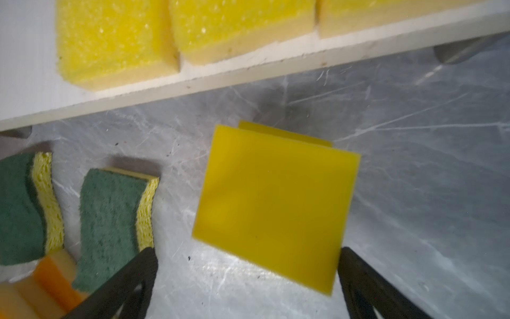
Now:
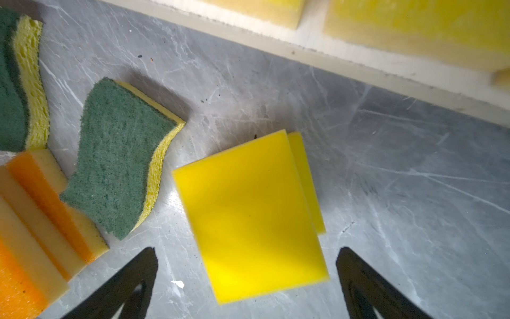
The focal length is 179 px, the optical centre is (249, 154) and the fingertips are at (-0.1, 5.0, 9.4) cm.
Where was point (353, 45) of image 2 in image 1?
[218, 62]
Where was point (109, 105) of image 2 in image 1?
[96, 188]
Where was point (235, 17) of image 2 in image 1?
[141, 84]
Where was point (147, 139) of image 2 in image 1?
[127, 202]
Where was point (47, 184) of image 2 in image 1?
[63, 279]
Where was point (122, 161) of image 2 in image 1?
[114, 230]
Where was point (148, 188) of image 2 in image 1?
[140, 247]
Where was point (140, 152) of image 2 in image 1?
[125, 216]
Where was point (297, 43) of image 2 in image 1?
[183, 79]
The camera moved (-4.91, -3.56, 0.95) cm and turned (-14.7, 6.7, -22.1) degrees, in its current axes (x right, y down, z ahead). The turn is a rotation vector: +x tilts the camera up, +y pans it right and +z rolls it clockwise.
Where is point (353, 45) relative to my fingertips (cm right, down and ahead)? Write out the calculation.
Match in image 1: (218, 62)
Lens distortion: small
With the camera's turn undone = (218, 62) rotated by (14.7, -6.7, 22.1) degrees = (244, -19)
Disparity in x = 244 - 353 = -109 px
Pixels from centre = 244 - 249 = -5 px
Depth = (focal length * move right - pixels from centre * move ahead) / disparity = (179 * (-4.91) - (-5) * 0.95) / (-109) = (-878.89 - (-4.75)) / (-109) = -874.14 / (-109) = 8.0 cm
Right of the camera ≈ 4.7 cm
Down from the camera ≈ -4.6 cm
Offset = (right, down, depth) - fingertips = (4.7, -4.6, 8.0) - (-0.1, 5.0, 9.4) = (4.8, -9.6, -1.4) cm
If I closed now, would that point be between the fingertips? no
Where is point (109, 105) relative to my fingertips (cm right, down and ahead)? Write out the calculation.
Match in image 1: (96, 188)
Lens distortion: small
With the camera's turn undone = (96, 188) rotated by (14.7, -6.7, 22.1) degrees = (58, 71)
Disparity in x = 58 - 109 = -51 px
Pixels from centre = 58 - 249 = -191 px
Depth = (focal length * move right - pixels from centre * move ahead) / disparity = (179 * (-4.91) - (-191) * 0.95) / (-51) = (-878.89 - (-181.45)) / (-51) = -697.44 / (-51) = 13.7 cm
Right of the camera ≈ -10.7 cm
Down from the camera ≈ -3.5 cm
Offset = (right, down, depth) - fingertips = (-10.7, -3.5, 13.7) - (-0.1, 5.0, 9.4) = (-10.6, -8.5, 4.3) cm
If I closed now, would that point be between the fingertips? no
